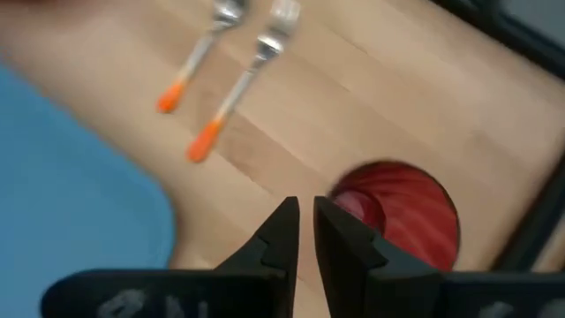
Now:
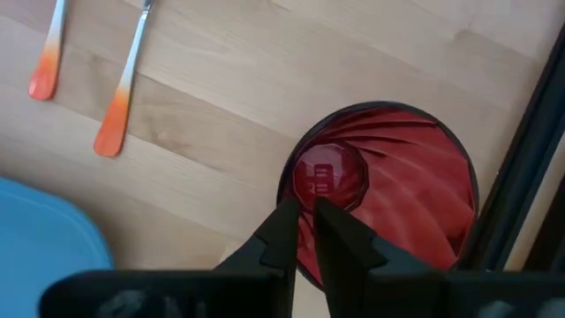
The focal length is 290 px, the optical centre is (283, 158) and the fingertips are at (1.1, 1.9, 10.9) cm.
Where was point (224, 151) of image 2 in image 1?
[277, 178]
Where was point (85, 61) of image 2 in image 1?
[201, 93]
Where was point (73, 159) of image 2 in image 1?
[168, 158]
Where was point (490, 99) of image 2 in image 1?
[495, 191]
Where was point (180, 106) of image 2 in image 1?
[255, 139]
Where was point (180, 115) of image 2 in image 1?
[253, 145]
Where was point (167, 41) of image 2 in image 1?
[261, 94]
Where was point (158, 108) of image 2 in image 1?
[240, 136]
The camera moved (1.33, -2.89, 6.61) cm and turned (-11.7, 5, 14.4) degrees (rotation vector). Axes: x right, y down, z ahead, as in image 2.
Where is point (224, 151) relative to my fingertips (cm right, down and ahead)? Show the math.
In image 1: (277, 178)
Lens distortion: small
Without the rotation = (277, 178) rotated by (11.7, -5, -14.4) degrees = (249, 123)
Parallax in y = 123 - 151 = -28 px
Pixels from centre = 123 - 158 = -35 px
Depth = (focal length · move down - pixels from centre · move ahead) / parallax = (290 · (-2.89) - (-35) · 6.61) / (-28) = (-838.1 - (-231.35)) / (-28) = -606.75 / (-28) = 21.7 cm
Right of the camera = (x - centre x) · depth / focal length = (224 - 283) · 21.7 / 290 = -4.4 cm
Down from the camera = (y - centre y) · depth / focal length = (151 - 158) · 21.7 / 290 = -0.5 cm
From the fingertips = (right, down, depth) - fingertips = (-4.4, -0.5, 21.7) - (1.1, 1.9, 10.9) = (-5.5, -2.4, 10.8) cm
Between the fingers? no
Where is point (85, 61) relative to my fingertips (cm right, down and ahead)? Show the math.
In image 1: (201, 93)
Lens distortion: small
Without the rotation = (201, 93) rotated by (11.7, -5, -14.4) degrees = (144, 53)
Parallax in x = 144 - 85 = 59 px
Pixels from centre = 144 - 283 = -139 px
Depth = (focal length · move right - pixels from centre · move ahead) / parallax = (290 · 1.33 - (-139) · 6.61) / 59 = (385.7 - (-918.79)) / 59 = 1304.49 / 59 = 22.1 cm
Right of the camera ≈ -15.3 cm
Down from the camera ≈ -7.4 cm
From the fingertips = (right, down, depth) - fingertips = (-15.3, -7.4, 22.1) - (1.1, 1.9, 10.9) = (-16.4, -9.3, 11.2) cm
Between the fingers? no
